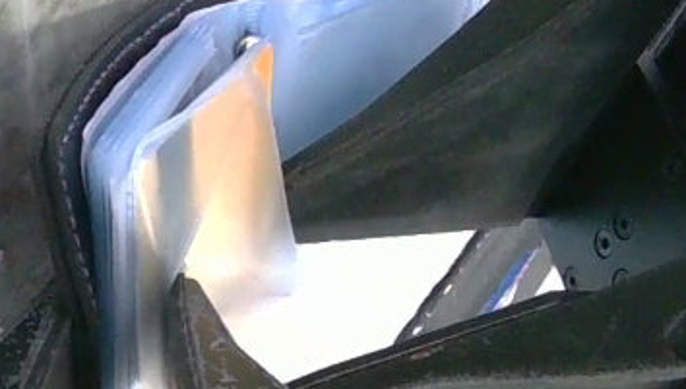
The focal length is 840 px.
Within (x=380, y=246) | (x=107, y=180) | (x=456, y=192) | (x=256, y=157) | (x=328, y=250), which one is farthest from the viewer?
(x=380, y=246)

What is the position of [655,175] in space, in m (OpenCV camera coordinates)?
(0.059, -0.004, 0.179)

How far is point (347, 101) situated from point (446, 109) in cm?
3.4

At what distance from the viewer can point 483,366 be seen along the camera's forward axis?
14.1 centimetres

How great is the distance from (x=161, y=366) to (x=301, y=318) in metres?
0.112

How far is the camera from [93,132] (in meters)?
0.130

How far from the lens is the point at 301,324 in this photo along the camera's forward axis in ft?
0.844

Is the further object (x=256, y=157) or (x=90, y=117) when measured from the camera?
(x=256, y=157)

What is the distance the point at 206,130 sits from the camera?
14.6 cm

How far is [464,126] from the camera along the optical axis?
175mm

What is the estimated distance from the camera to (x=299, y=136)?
188 mm

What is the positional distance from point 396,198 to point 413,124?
0.075 ft

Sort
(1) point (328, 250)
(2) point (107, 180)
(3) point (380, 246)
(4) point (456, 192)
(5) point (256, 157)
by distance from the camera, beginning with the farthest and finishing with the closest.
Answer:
(3) point (380, 246) > (1) point (328, 250) > (4) point (456, 192) > (5) point (256, 157) > (2) point (107, 180)

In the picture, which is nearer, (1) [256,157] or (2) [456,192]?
(1) [256,157]

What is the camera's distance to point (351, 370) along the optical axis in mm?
151

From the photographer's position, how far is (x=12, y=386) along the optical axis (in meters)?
0.086

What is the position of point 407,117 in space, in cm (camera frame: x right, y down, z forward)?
(1.2, -1.5, 16.9)

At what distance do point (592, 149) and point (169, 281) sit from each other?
0.100m

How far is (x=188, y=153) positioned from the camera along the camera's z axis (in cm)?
14.2

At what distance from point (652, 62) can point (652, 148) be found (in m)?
0.017

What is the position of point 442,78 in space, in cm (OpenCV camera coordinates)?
(1.8, -2.2, 16.9)

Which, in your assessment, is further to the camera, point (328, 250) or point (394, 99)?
point (328, 250)
